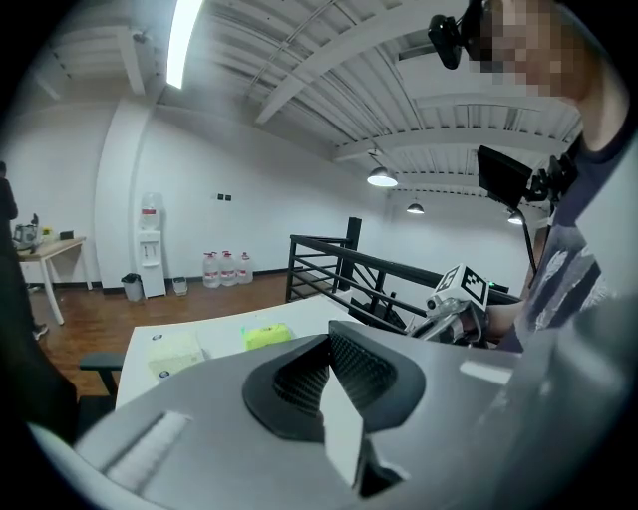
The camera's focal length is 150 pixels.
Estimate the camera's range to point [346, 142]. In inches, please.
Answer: 110.6 inches
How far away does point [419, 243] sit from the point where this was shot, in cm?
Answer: 415.8 centimeters
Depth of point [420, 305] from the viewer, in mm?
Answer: 3436 millimeters
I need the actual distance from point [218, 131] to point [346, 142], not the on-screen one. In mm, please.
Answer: 2450 millimeters
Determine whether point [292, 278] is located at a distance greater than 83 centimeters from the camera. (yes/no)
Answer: yes
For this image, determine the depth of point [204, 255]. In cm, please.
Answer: 197.5 centimeters
